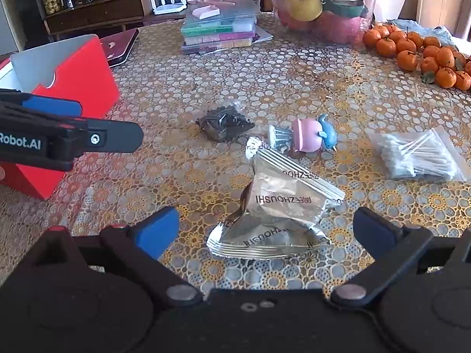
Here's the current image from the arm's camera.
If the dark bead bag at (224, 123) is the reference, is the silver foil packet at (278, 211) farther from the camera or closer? closer
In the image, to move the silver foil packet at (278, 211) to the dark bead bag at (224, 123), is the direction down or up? up
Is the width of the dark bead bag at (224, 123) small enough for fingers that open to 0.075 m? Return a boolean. True
